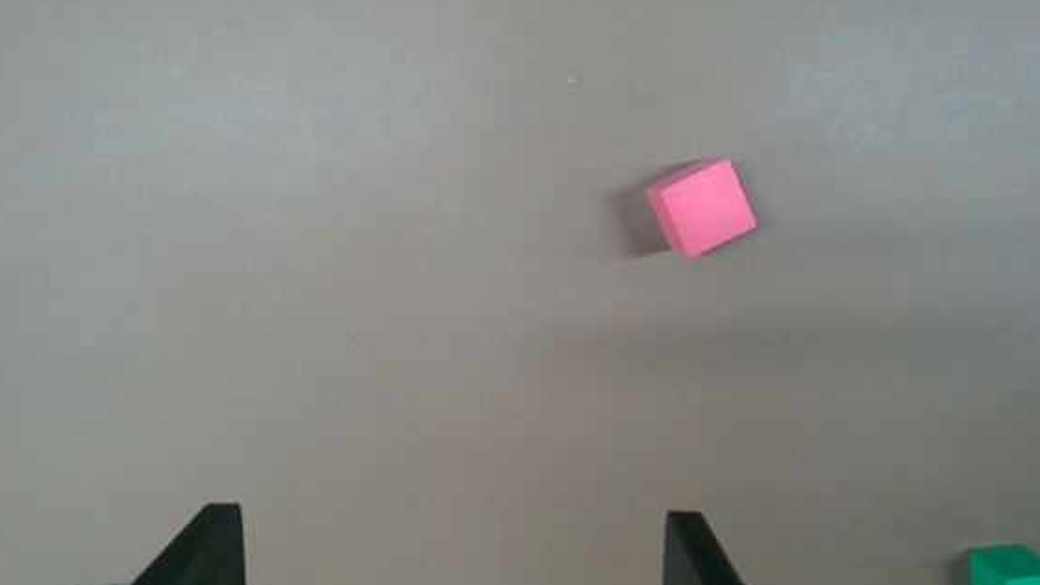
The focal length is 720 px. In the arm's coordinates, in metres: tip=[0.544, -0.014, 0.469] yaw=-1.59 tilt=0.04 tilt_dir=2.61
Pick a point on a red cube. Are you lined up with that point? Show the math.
Red cube: at (702, 206)
Going straight down, the gripper lands at: (498, 286)
Error right in the picture ≈ 0.163 m
Error up in the picture ≈ 0.069 m
Picture right, in the arm's axes = (cos(yaw), sin(yaw)) = (cos(-1.59), sin(-1.59)) = (-0.019, -1.000)
Picture up, in the arm's axes = (-sin(yaw), cos(yaw)) = (1.000, -0.019)
Move = error right × picture right + error up × picture up = 0.163 × (-0.019, -1.000) + 0.069 × (1.000, -0.019) = (0.066, -0.164) m
Target = tip + move = (0.544, -0.014) + (0.066, -0.164) = (0.610, -0.178) m
Length of the move = √(0.066² + (-0.164)²) = 0.177 m
Lined up (within 0.02 m)? 0.177 ≥ 0.02, so no
